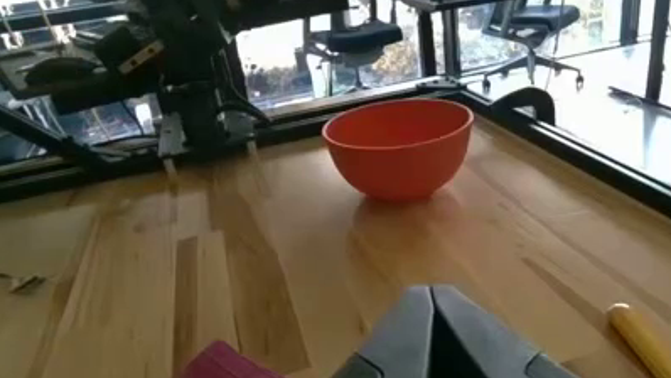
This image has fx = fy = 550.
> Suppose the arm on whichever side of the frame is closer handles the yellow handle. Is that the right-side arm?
yes
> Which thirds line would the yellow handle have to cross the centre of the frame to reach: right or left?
left
